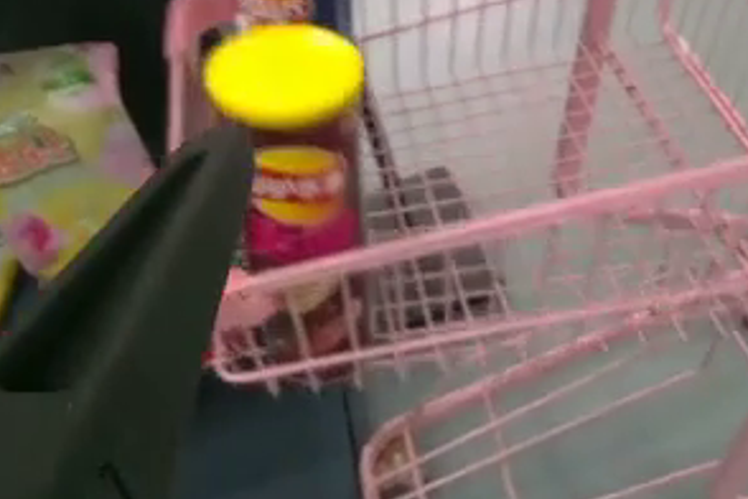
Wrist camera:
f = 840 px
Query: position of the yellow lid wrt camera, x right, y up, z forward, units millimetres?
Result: (-92, 46, 353)
